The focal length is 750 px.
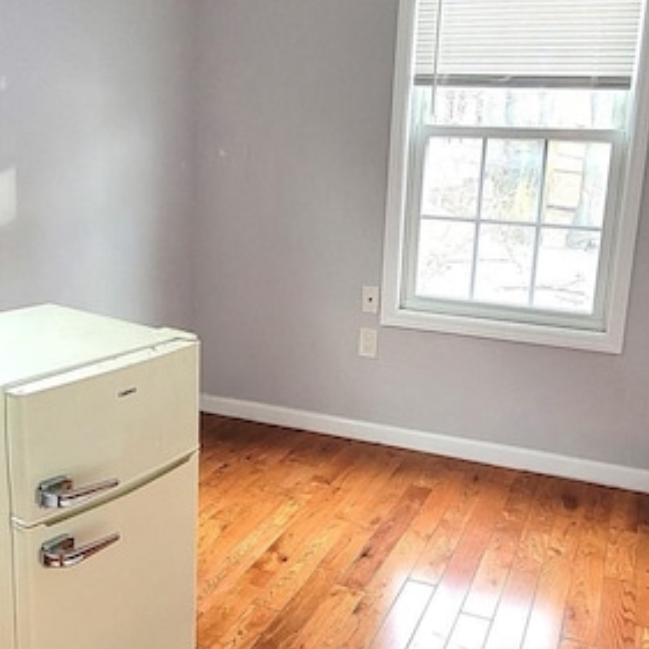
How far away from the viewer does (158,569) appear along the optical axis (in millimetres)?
1694

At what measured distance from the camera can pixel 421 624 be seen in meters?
2.10

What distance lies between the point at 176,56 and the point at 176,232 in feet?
2.52

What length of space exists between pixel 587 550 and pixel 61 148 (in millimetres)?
2325

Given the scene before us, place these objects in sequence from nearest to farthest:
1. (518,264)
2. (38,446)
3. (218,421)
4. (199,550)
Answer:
(38,446)
(199,550)
(518,264)
(218,421)

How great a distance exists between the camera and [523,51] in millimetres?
2875

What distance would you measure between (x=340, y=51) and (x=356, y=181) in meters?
0.54

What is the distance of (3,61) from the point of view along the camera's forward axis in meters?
2.40

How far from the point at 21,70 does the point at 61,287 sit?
778 mm

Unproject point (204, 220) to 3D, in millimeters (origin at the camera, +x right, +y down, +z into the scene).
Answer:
(-570, -492, 3510)

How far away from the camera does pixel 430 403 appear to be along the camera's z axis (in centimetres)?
327

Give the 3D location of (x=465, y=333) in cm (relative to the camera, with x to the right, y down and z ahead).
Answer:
(59, 4, 313)

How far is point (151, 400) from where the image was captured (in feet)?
5.18

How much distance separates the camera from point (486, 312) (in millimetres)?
3127

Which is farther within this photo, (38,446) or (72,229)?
(72,229)

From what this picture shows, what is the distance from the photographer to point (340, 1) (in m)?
3.09

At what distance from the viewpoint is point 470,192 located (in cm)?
306

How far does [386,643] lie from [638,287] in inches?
66.0

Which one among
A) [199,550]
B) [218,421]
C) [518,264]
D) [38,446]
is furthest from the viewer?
[218,421]

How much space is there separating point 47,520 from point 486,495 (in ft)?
6.26

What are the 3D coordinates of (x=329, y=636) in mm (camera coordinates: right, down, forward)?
(11, 841, 2026)

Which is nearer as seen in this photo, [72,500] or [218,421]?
[72,500]

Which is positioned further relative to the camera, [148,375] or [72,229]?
[72,229]
